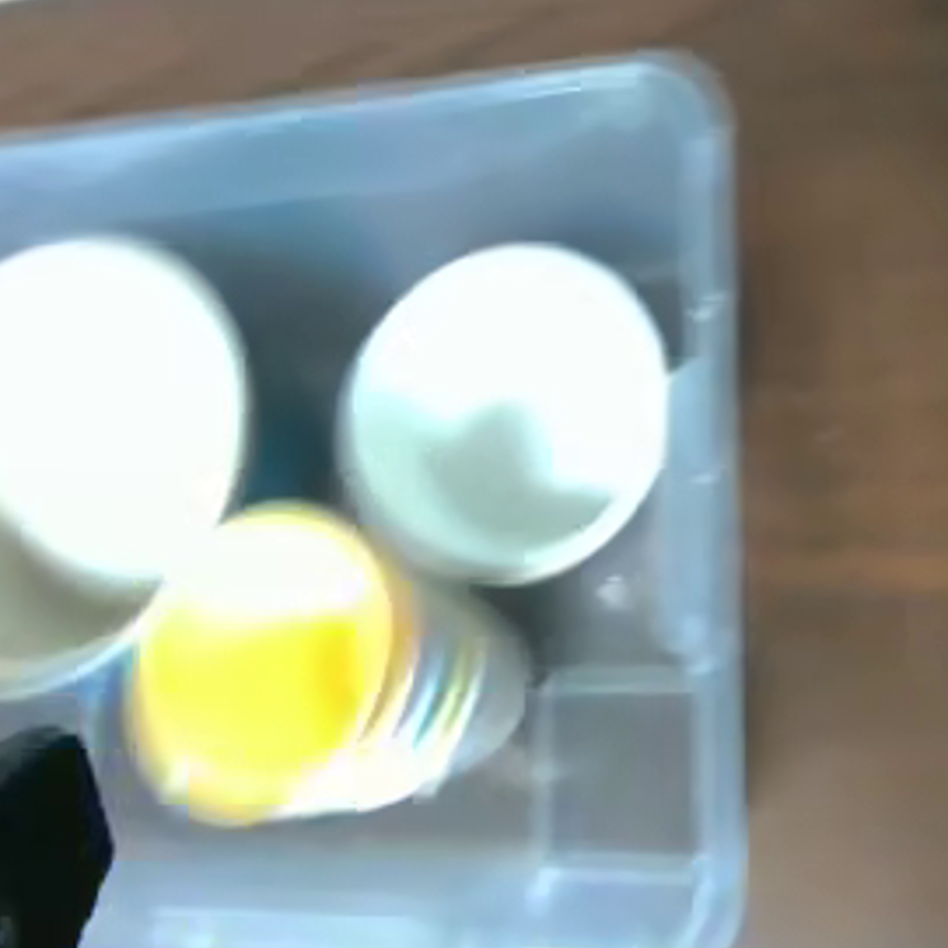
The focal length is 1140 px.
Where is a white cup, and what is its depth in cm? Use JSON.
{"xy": [501, 432], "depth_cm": 45.4}
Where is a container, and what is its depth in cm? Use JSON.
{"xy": [547, 883], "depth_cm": 42.9}
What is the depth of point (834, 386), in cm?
46.0
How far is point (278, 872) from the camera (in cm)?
45.3
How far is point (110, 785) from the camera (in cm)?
47.9
